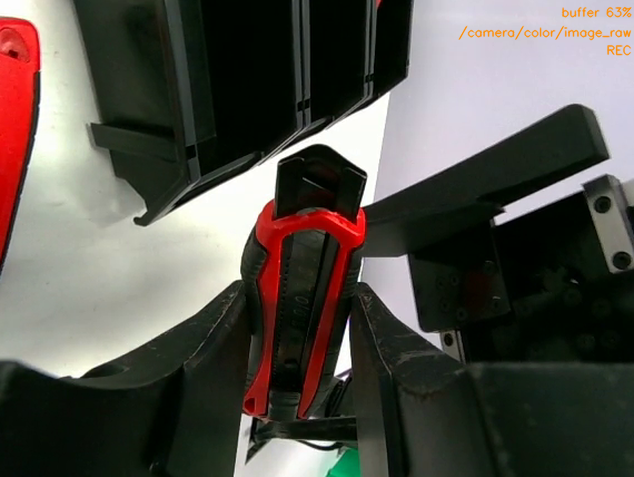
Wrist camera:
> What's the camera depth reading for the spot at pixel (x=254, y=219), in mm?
Depth: 437 mm.
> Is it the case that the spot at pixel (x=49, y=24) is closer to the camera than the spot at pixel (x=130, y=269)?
Yes.
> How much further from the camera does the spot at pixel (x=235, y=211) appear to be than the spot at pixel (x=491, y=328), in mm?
226 mm farther.
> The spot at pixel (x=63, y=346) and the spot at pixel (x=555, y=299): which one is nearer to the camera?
I'd say the spot at pixel (x=555, y=299).
